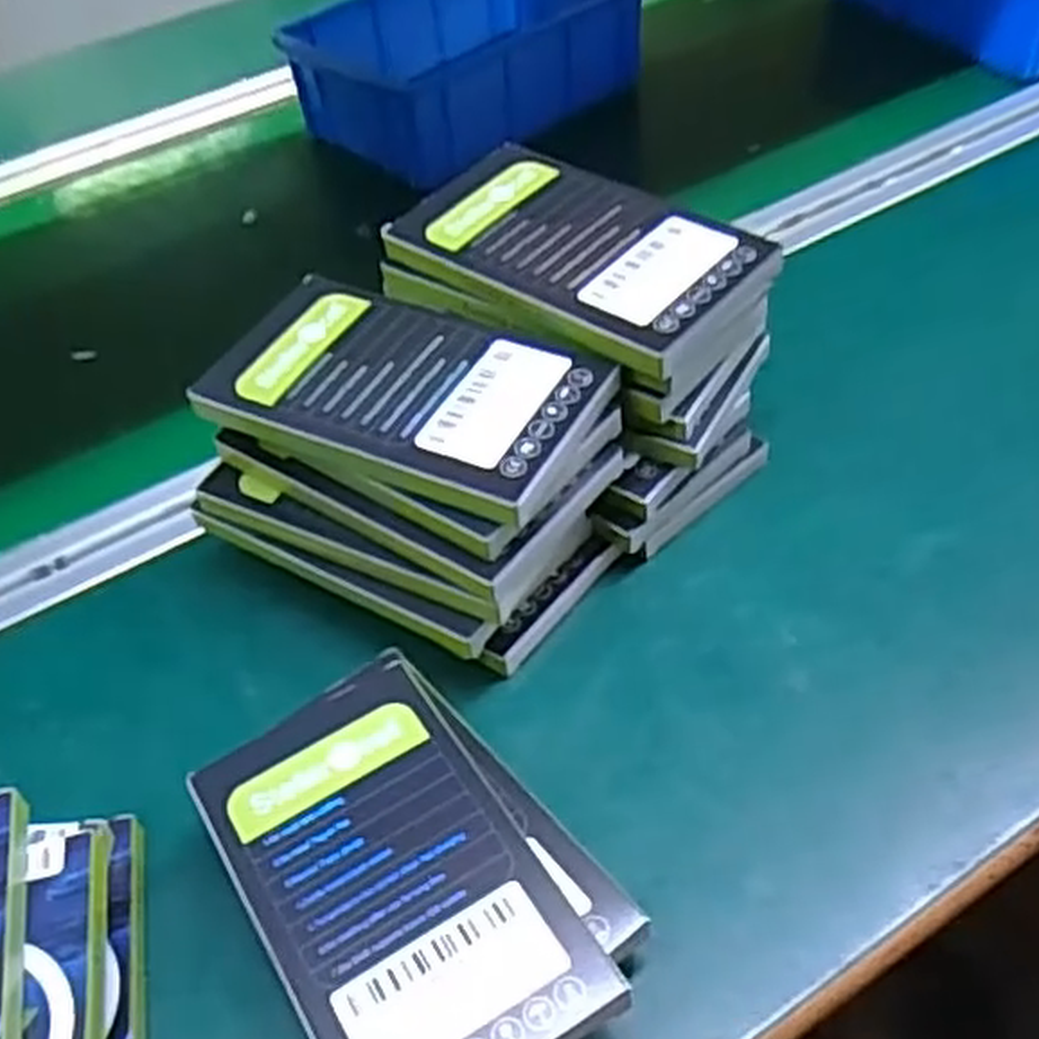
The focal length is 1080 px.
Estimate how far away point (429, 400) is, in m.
0.374
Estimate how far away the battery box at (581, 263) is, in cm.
41.2
